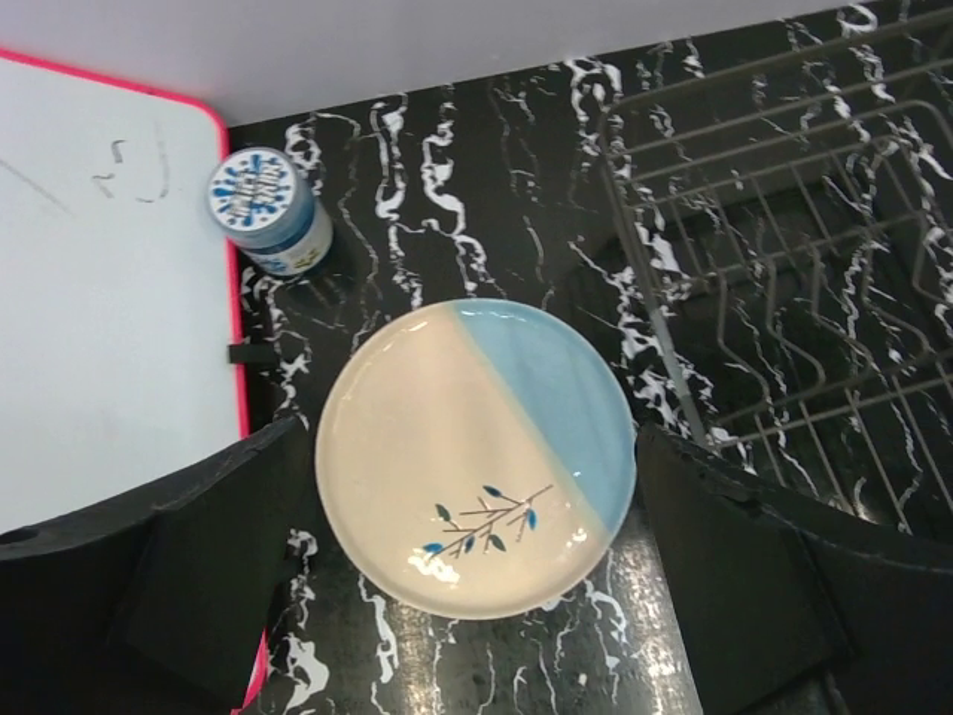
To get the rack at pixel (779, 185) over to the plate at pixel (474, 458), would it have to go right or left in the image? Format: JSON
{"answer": "left"}
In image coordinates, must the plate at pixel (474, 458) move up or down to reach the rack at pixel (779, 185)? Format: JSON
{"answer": "up"}
